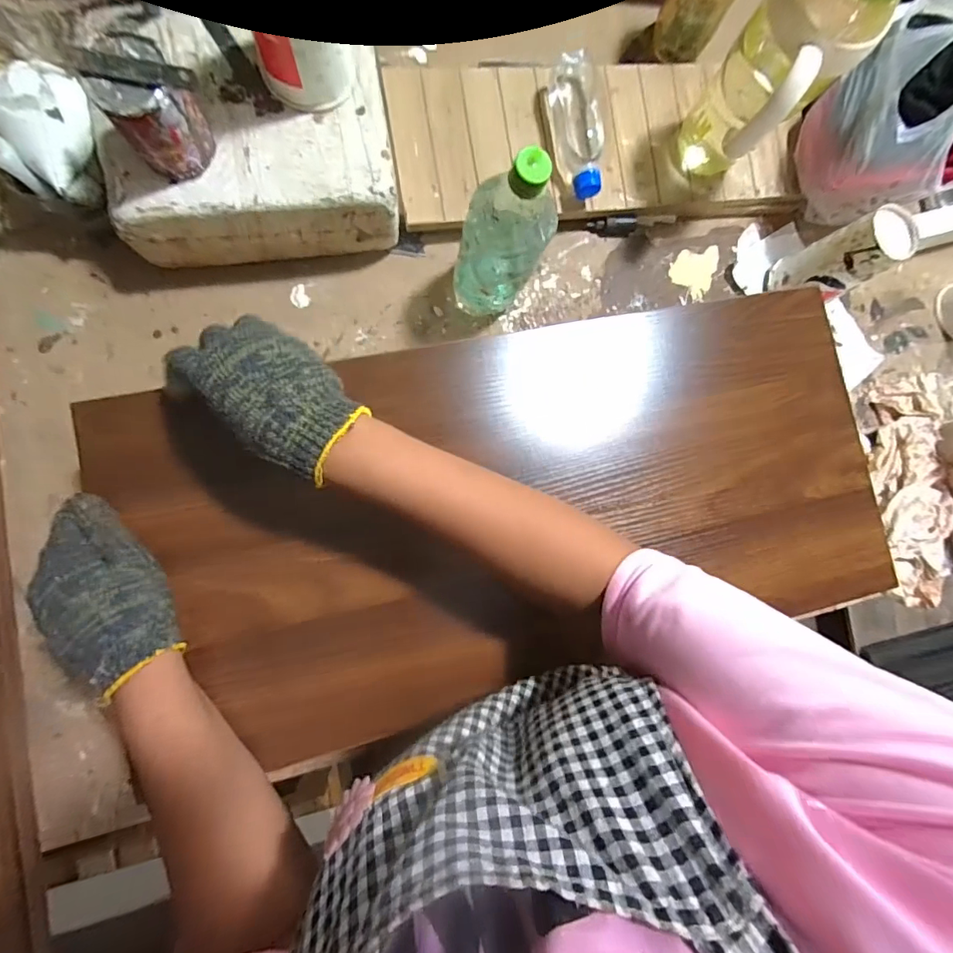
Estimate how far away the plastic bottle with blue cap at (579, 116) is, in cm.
52.6
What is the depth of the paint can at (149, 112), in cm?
37.3
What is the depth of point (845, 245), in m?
0.512
